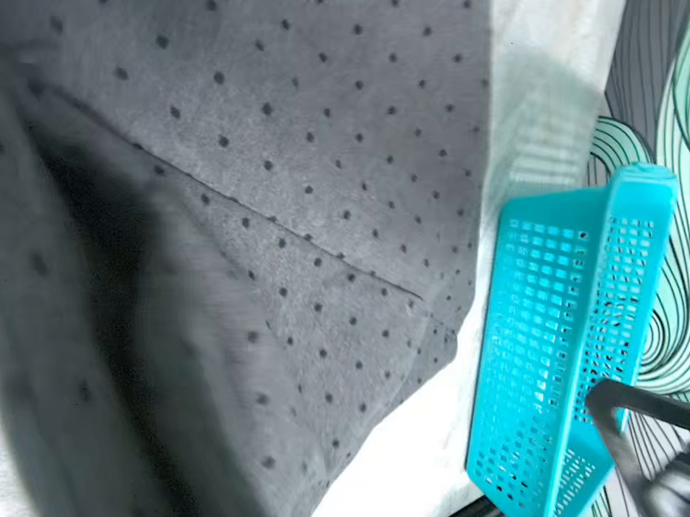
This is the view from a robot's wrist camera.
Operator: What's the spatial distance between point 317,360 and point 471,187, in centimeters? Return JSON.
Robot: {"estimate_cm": 18.2}
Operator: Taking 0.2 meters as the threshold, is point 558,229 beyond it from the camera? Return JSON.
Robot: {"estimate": true}
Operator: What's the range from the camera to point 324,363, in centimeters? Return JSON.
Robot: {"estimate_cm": 28.3}
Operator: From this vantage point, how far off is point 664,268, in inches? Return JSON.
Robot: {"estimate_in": 23.9}
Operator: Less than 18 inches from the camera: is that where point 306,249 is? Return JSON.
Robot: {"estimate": true}
